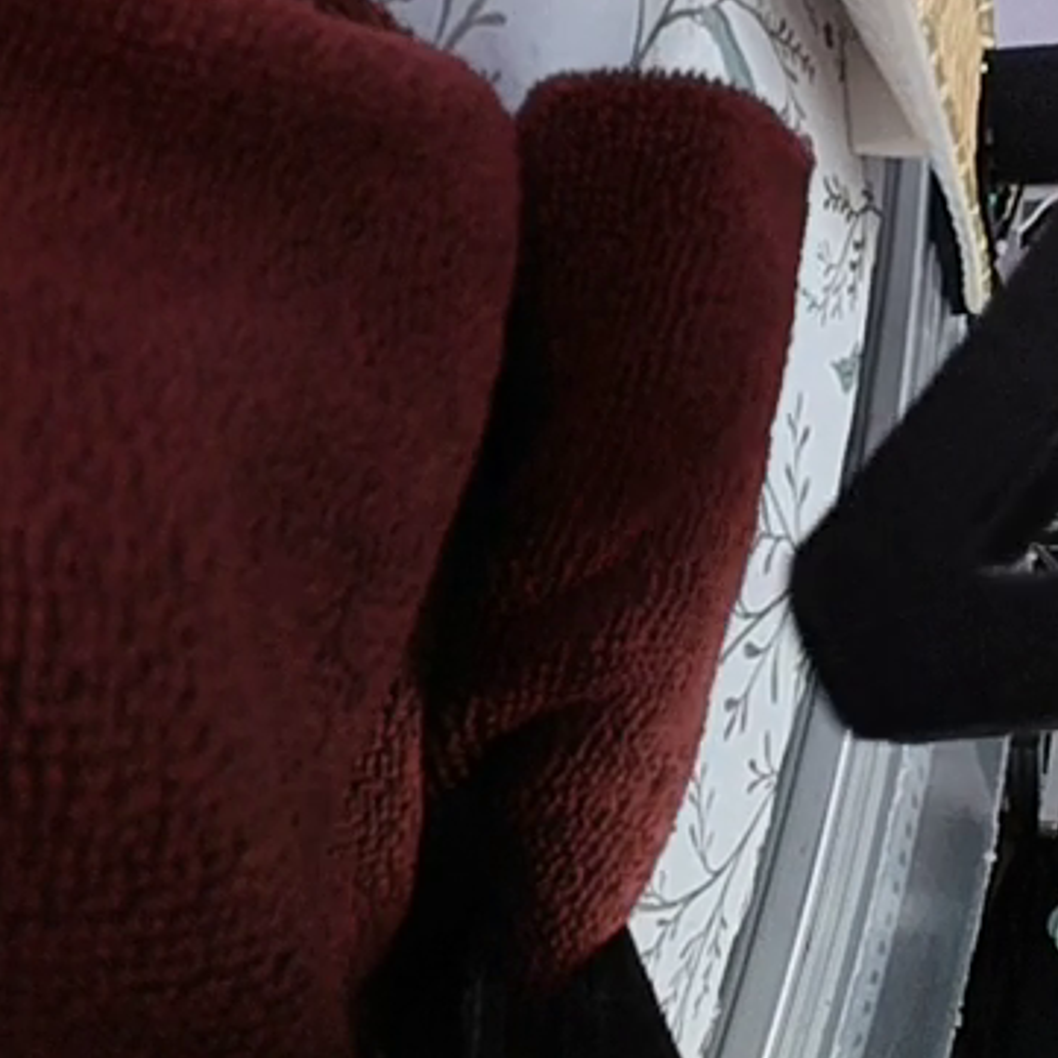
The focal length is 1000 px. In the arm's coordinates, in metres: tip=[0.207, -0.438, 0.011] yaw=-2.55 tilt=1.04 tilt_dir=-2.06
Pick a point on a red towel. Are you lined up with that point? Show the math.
Red towel: pixel (83, 297)
Where the gripper would land if lowered straight down: (530, 951)
Error right in the picture ≈ -0.047 m
Error up in the picture ≈ 0.061 m
Picture right, in the arm's axes = (cos(yaw), sin(yaw)) = (cos(-2.55), sin(-2.55)) = (-0.830, -0.558)
Picture up, in the arm's axes = (-sin(yaw), cos(yaw)) = (0.558, -0.830)
Move = error right * picture right + error up * picture up = -0.047 * (-0.830, -0.558) + 0.061 * (0.558, -0.830) = (0.073, -0.024) m
New position = tip + move = (0.207, -0.438) + (0.073, -0.024) = (0.280, -0.462) m
Distance to move = sqrt(0.073^2 + (-0.024)^2) = 0.077 m
Lined up (within 0.02 m)? 0.077 >= 0.02, so no
